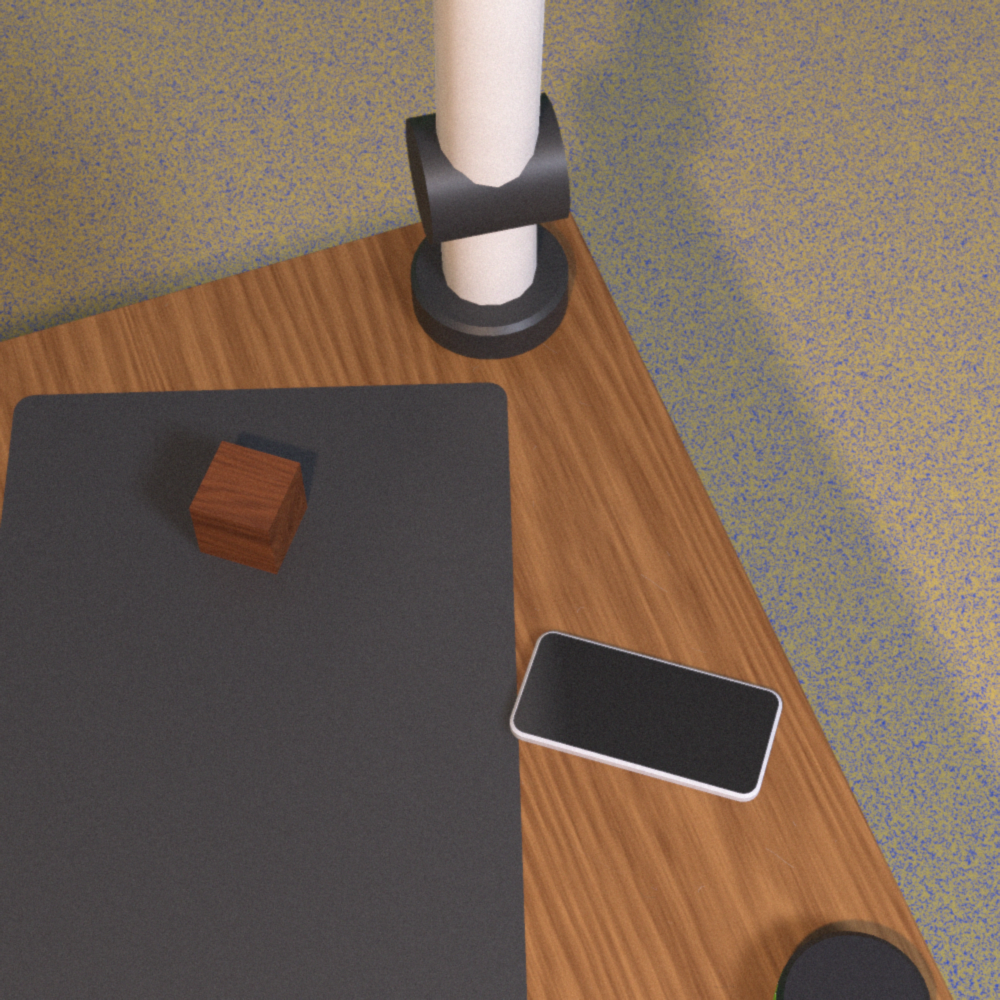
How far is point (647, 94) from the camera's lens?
2.659 m

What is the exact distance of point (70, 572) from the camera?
4.448 feet

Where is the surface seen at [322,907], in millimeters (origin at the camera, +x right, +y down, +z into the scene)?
(-102, 235, 1236)

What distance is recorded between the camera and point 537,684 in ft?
4.267

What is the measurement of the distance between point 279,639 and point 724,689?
0.904 feet

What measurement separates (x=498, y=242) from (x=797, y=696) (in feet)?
1.123

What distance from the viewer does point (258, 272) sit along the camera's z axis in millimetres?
1482

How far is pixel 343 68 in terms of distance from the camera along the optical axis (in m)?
2.688

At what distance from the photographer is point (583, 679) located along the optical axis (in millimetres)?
1302

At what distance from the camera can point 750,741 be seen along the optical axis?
50.35 inches

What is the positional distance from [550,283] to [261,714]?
352 millimetres

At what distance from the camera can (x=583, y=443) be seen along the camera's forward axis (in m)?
1.404

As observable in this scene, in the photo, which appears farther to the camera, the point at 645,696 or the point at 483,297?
the point at 483,297

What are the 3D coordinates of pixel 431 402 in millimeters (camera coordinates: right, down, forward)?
(-45, -65, 1421)

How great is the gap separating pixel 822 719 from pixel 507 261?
95.8cm

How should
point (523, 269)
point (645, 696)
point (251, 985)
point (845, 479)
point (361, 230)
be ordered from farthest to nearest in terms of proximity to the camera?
point (361, 230) > point (845, 479) > point (523, 269) > point (645, 696) > point (251, 985)

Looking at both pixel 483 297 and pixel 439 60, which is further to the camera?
pixel 483 297
